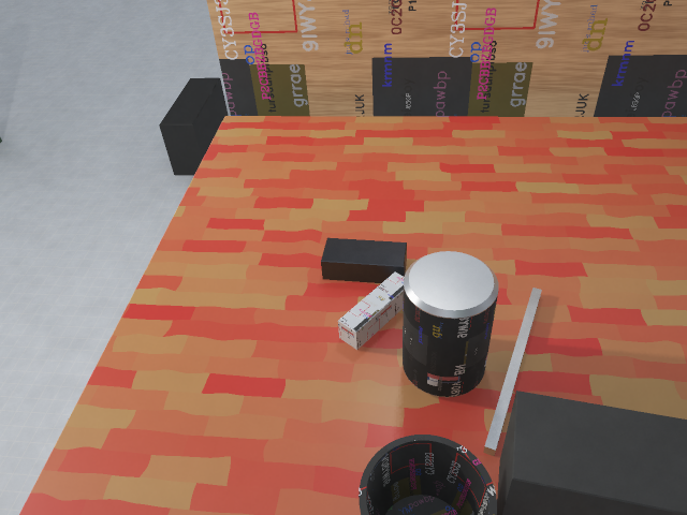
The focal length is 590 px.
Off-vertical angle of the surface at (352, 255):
90 deg
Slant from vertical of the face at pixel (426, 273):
90 deg
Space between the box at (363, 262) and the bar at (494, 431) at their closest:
12.4 cm
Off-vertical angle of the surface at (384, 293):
90 deg
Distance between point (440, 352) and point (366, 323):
9.7 cm
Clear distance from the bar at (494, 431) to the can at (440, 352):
1.8 cm
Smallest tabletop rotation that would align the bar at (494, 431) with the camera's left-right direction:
66 deg
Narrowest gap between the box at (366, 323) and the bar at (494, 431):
10.8 cm
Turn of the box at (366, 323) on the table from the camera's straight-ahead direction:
46 deg
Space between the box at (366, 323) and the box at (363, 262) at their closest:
0.7 cm
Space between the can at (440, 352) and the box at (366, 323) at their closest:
3.4 cm
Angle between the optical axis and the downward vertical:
48 deg
